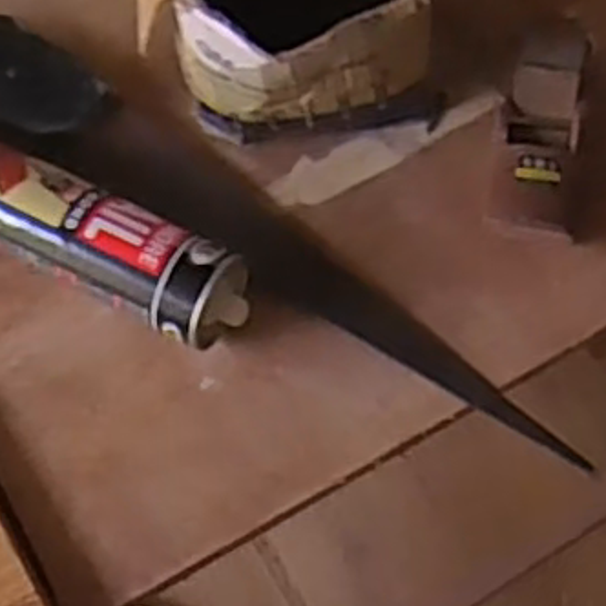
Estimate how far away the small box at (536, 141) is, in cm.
52.8
